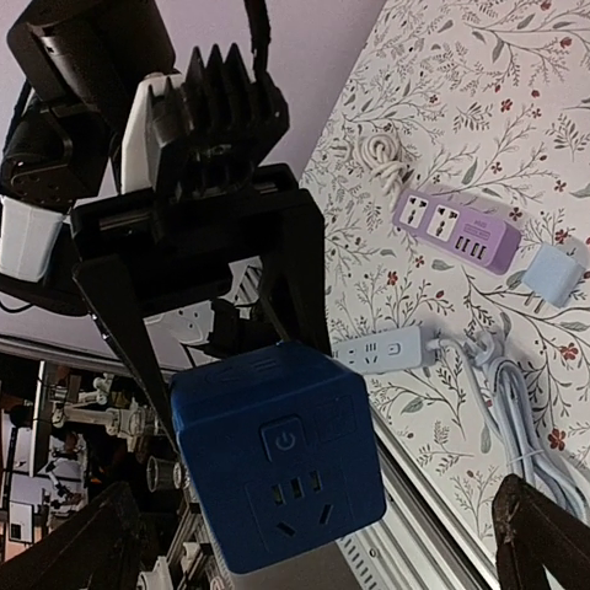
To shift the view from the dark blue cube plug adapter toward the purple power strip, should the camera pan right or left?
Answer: Right.
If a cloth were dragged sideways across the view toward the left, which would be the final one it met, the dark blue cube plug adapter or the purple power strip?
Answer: The dark blue cube plug adapter.
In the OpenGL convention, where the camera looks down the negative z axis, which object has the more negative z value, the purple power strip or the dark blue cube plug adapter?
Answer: The purple power strip.
